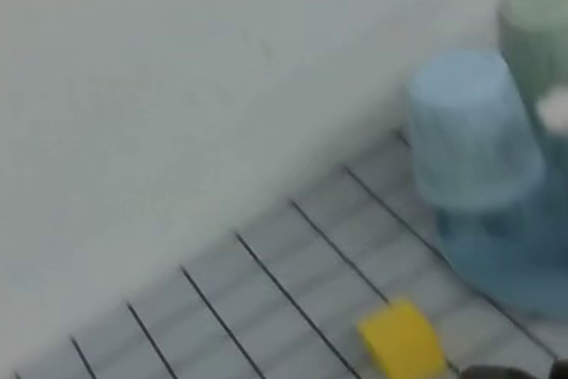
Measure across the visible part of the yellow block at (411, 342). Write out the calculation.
Real size: about 4.0 cm
Edge pixels: (374, 363), (433, 330)
Size in the image = sqrt((433 - 374)^2 + (363 - 330)^2) = 68 px
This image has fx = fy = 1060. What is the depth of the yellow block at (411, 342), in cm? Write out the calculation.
Distance from the camera = focal length * real size / size in the image = 1060 * 4.0 / 68 = 62.4 cm
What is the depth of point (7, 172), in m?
0.69
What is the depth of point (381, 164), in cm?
77.9
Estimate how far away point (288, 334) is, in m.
0.69
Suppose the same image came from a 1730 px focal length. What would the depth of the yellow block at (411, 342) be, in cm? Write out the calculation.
Distance from the camera = focal length * real size / size in the image = 1730 * 4.0 / 68 = 101.8 cm
